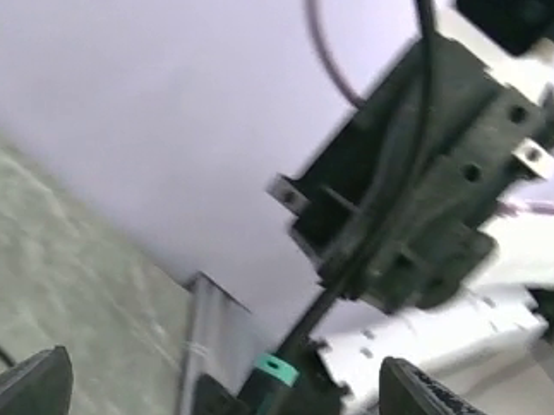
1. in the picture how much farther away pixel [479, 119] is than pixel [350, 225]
~46 mm
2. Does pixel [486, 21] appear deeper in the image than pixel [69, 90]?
no
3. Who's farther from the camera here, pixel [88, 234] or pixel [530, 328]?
pixel [88, 234]
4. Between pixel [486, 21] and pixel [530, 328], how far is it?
~356 mm
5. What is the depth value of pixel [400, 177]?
~237 mm
